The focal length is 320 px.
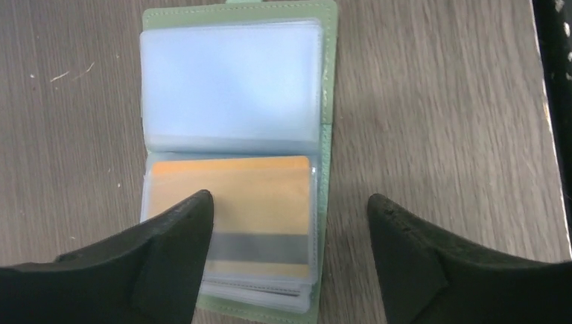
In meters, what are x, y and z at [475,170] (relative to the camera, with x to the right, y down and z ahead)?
(0.083, 0.004, 0.138)

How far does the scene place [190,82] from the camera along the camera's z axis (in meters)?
0.159

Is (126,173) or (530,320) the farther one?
(126,173)

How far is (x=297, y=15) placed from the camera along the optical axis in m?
0.156

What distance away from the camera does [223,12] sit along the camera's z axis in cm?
16.3

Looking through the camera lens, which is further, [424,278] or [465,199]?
[465,199]

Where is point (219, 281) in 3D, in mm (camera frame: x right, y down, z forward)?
(-32, 57, 155)

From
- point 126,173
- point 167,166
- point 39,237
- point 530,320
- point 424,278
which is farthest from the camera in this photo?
point 39,237

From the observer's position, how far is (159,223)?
101mm

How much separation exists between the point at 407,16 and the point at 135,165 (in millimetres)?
169

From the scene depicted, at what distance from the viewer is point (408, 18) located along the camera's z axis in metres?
0.146

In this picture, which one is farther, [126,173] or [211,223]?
[126,173]

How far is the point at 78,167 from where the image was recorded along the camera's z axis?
0.208 m

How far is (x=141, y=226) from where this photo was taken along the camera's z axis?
10.1 cm

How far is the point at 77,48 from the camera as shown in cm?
20.8

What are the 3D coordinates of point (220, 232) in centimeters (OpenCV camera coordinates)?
(-3.1, 3.4, 15.4)

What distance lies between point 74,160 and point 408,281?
0.211 meters

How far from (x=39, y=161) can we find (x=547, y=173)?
11.38 inches

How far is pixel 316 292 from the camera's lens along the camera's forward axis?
0.513 ft

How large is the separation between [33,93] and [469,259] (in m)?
0.268

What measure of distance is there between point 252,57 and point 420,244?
10.9 cm

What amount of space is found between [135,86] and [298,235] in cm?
13.3

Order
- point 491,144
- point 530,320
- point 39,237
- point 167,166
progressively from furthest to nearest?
point 39,237, point 167,166, point 491,144, point 530,320
